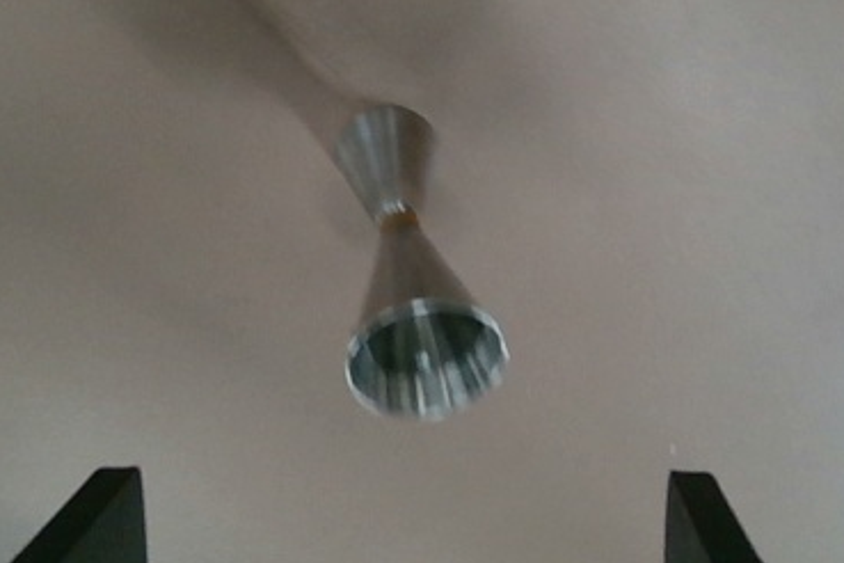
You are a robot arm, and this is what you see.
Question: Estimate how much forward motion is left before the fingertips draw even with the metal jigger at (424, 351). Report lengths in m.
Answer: Approx. 0.112 meters.

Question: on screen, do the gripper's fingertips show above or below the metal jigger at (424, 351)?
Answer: Below.

